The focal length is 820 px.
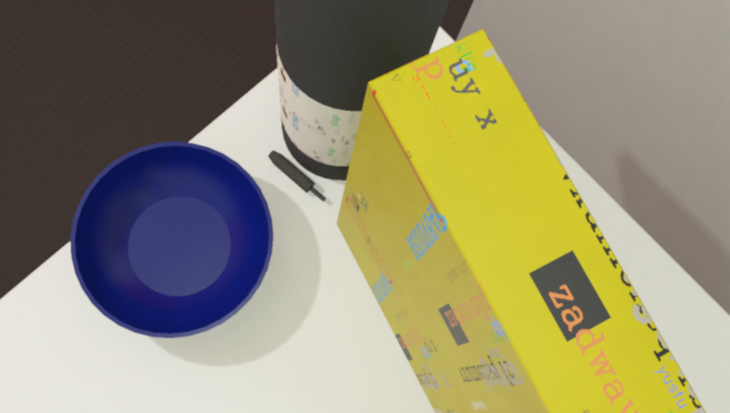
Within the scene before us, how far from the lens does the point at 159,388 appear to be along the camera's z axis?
57.3cm

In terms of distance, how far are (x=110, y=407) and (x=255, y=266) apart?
0.454ft

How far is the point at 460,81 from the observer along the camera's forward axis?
13.17 inches

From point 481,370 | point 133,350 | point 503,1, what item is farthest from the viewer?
point 503,1

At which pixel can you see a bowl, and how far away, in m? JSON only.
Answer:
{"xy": [171, 239], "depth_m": 0.592}

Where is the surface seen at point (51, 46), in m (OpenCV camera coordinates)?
(-0.509, -0.261, 1.339)

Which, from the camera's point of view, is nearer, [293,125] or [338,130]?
[338,130]

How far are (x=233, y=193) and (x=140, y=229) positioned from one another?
0.072 metres

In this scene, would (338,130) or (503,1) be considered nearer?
(338,130)

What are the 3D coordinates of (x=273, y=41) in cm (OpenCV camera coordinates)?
(-15.2, -27.4, 137.1)

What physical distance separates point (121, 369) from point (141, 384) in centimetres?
1.7

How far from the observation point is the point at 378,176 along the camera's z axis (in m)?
0.397

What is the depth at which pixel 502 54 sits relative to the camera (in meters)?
1.063

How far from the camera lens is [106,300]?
1.825ft

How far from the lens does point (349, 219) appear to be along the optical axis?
54.3cm

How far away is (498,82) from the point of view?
33.6cm

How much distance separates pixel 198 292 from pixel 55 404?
0.399 ft

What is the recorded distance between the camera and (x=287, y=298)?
1.948 feet
